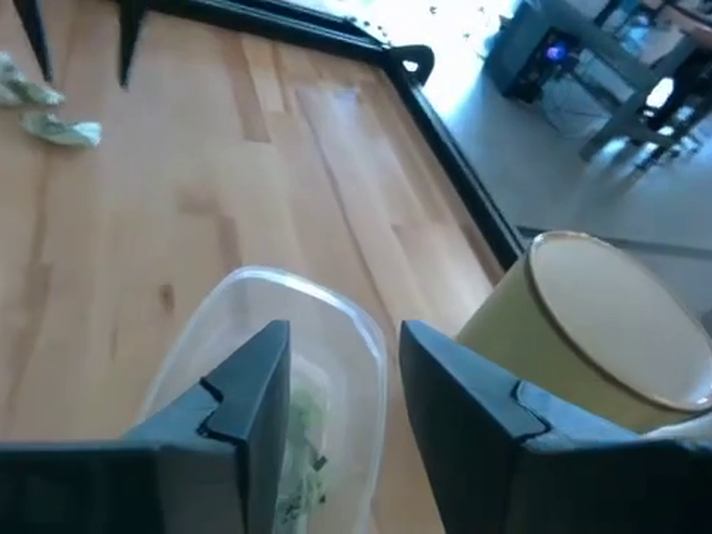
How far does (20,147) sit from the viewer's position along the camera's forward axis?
291 mm

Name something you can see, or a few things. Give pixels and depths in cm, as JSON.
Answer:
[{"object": "cup", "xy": [602, 334], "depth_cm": 20.6}, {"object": "bin", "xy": [340, 364], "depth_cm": 27.7}]

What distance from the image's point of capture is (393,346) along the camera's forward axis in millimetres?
314

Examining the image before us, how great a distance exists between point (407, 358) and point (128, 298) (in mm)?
203

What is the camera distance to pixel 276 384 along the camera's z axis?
0.078m

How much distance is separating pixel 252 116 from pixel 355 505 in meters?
0.324

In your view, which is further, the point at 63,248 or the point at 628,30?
the point at 628,30

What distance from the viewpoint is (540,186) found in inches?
101.25

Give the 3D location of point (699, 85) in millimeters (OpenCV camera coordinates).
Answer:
(1866, -993, 2799)

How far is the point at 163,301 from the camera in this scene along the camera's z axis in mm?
263

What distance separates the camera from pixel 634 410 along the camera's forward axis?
0.196 m

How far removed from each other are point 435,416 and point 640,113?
3.363 meters

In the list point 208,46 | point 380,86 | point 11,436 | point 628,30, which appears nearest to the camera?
point 11,436

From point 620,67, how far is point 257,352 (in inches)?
132.21

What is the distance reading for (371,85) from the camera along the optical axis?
0.563m

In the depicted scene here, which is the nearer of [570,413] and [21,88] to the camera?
[570,413]

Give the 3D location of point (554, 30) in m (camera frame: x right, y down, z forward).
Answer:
(1.206, -1.450, 3.058)

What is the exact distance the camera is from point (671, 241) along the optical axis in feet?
9.053
